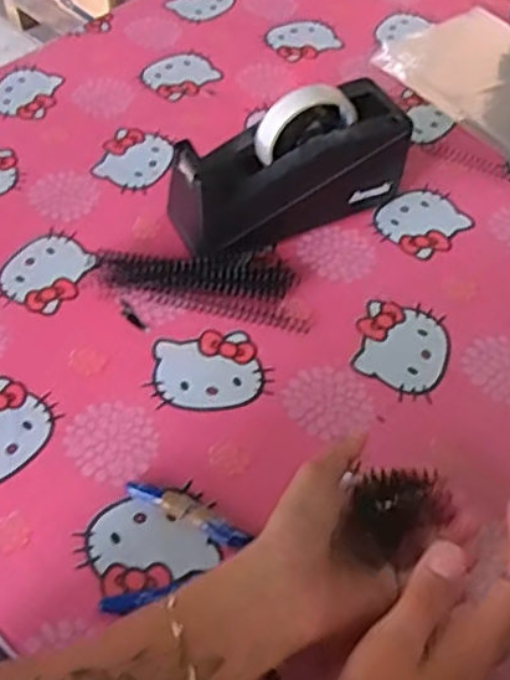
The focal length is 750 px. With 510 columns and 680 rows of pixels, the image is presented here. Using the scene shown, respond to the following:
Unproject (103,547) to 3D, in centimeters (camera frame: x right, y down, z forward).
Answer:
(-10.0, 13.5, 49.7)

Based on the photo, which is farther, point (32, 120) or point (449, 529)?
point (32, 120)

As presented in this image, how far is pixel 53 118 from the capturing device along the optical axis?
0.76m

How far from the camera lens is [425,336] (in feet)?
1.99

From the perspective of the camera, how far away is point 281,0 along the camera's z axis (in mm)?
906

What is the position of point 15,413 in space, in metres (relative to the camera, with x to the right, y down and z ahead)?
(-0.177, 0.054, 0.549)

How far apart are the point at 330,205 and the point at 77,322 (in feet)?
0.79

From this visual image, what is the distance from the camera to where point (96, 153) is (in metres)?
0.72

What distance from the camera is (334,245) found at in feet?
2.17

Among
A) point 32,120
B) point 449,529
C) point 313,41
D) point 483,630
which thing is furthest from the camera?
point 313,41

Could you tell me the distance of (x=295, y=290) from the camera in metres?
0.62

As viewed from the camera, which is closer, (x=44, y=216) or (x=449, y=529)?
(x=449, y=529)

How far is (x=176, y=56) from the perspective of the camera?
0.82 meters

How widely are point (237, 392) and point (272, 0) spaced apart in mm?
575

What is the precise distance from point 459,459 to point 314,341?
13.9cm

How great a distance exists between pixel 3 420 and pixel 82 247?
0.18m

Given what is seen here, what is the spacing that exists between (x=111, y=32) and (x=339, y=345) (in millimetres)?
503

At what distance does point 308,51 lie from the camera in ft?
2.75

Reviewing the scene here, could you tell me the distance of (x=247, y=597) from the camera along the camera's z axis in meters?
0.40

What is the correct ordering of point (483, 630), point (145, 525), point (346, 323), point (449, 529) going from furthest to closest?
1. point (346, 323)
2. point (145, 525)
3. point (449, 529)
4. point (483, 630)

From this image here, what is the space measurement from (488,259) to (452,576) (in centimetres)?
35.3

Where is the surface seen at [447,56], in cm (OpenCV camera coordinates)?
(24.6, -36.4, 94.4)

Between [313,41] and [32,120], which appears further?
[313,41]
